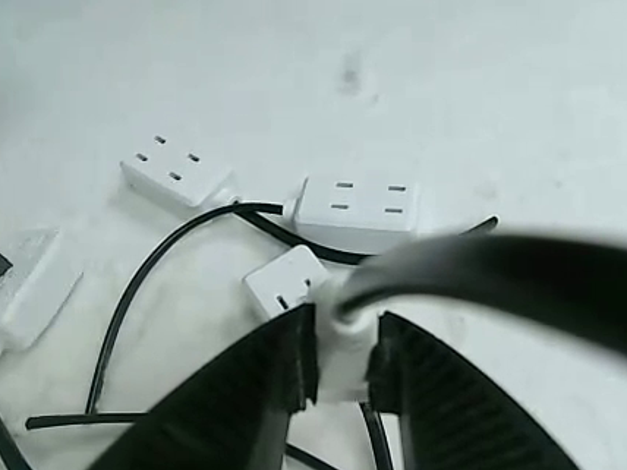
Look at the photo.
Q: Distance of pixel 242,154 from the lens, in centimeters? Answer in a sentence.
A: From where the picture was taken, pixel 242,154 is about 32.2 centimeters away.
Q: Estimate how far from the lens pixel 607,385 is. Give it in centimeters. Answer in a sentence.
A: In this image, the depth of pixel 607,385 is roughly 22.2 centimeters.
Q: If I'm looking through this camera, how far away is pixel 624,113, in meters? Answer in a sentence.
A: Pixel 624,113 sits 0.296 meters from the camera.
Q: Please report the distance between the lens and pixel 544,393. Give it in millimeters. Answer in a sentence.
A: Looking through the camera, pixel 544,393 is about 225 millimeters away.
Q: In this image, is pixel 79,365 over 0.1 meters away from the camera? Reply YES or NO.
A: YES
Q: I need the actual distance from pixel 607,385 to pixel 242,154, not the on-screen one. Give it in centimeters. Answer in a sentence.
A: In the real scene, pixel 607,385 and pixel 242,154 are separated by 19.0 centimeters, point to point.
